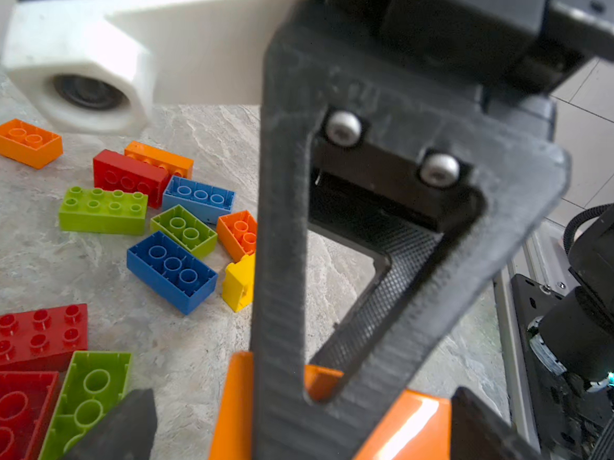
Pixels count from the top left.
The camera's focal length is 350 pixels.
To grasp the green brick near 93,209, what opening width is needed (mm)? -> Around 35 millimeters across.
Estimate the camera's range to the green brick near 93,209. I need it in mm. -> About 284 millimeters from the camera.
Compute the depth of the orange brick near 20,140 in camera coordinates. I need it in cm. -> Somewhere near 31.8 centimeters.
